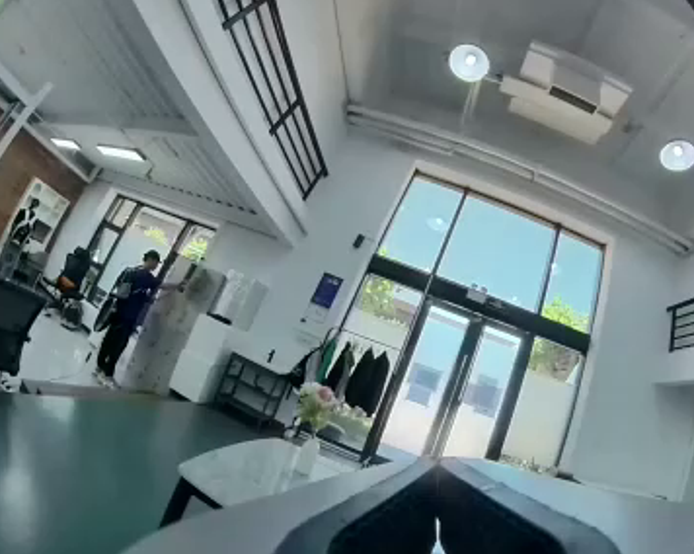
In terms of depth, which comes first from the camera: the spot at pixel (170,404) or the spot at pixel (521,283)?
spot at pixel (170,404)
between the spot at pixel (620,389) and the spot at pixel (566,215) which is further from camera
spot at pixel (566,215)
distance from camera to the spot at pixel (515,92) (meters)? Round it. Just the number.
3.6
How far is the spot at pixel (299,139) from where the picture was taken (meters)? Round it. Just the number.
4.1
Say the depth of the spot at pixel (503,53). Use meters. Round it. Just the number.
3.5
